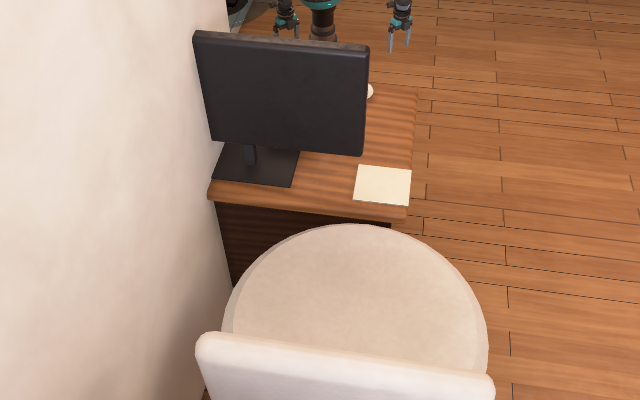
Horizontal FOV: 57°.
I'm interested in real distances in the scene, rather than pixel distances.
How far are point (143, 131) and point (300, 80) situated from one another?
545mm

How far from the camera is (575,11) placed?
4.31 metres

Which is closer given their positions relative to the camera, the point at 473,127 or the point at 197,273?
the point at 197,273

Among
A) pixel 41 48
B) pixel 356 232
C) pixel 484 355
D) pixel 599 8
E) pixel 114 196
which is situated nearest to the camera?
pixel 41 48

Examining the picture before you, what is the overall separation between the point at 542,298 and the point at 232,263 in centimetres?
142.8

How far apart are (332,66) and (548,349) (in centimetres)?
160.5

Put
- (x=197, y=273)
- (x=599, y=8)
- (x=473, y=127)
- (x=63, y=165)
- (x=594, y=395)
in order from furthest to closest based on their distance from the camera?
(x=599, y=8)
(x=473, y=127)
(x=594, y=395)
(x=197, y=273)
(x=63, y=165)

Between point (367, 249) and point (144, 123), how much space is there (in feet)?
2.64

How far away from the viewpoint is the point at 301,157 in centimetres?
224.8

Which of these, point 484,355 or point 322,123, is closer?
point 484,355

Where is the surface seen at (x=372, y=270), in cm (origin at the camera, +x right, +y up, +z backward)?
(16.6, -22.3, -185.3)

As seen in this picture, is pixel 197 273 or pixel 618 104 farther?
pixel 618 104

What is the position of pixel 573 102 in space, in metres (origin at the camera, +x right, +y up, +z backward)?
(1.571, 0.604, -3.629)

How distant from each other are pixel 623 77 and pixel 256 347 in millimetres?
3468

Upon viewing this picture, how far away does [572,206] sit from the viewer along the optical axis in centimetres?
307.2

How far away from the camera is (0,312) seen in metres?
1.04

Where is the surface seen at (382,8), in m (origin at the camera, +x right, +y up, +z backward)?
(0.466, 1.426, -4.362)

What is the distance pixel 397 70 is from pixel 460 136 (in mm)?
714

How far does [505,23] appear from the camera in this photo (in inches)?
165.99

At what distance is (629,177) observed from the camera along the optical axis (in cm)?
320.6

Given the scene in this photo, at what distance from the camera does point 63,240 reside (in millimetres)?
1220

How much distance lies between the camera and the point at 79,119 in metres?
1.23

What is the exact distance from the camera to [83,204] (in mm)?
1283
